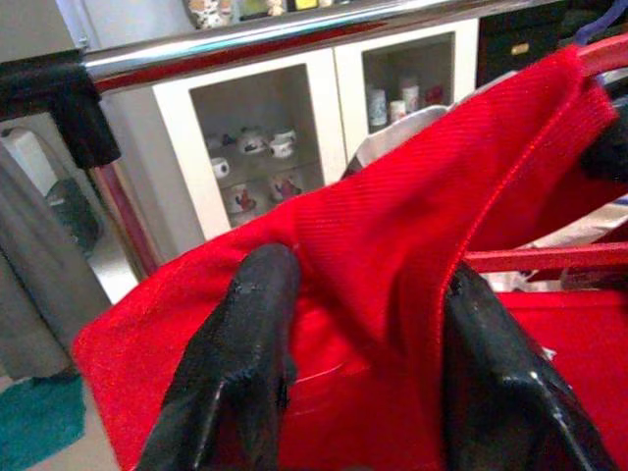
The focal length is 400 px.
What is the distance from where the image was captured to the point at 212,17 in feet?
3.013

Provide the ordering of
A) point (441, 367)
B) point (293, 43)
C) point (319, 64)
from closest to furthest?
point (441, 367) < point (293, 43) < point (319, 64)

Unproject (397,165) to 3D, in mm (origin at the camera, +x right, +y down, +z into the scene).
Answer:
(17, -15, 83)

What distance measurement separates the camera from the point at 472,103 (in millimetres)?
80

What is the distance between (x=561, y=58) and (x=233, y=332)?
8.0 centimetres

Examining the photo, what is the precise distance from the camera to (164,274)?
0.336 feet

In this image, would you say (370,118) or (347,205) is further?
(370,118)

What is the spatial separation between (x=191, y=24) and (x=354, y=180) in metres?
1.033

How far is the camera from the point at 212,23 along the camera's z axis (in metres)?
0.923

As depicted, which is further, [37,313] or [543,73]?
[37,313]

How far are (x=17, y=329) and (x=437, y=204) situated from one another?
113.0cm

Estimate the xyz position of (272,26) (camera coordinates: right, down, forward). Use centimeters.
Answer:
(-2.4, -11.6, 21.6)

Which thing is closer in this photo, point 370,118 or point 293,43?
point 293,43

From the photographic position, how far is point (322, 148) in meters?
0.886

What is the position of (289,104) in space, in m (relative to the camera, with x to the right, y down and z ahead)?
(-0.059, -0.306, 0.907)

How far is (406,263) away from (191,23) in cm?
104.7

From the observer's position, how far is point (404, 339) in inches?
3.33

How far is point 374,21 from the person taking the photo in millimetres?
229

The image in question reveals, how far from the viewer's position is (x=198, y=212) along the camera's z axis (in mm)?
843

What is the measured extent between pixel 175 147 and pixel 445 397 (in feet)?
2.667

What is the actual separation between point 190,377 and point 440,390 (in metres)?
0.042

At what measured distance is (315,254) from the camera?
92 millimetres

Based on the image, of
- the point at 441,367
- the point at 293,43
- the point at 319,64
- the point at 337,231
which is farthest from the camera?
the point at 319,64
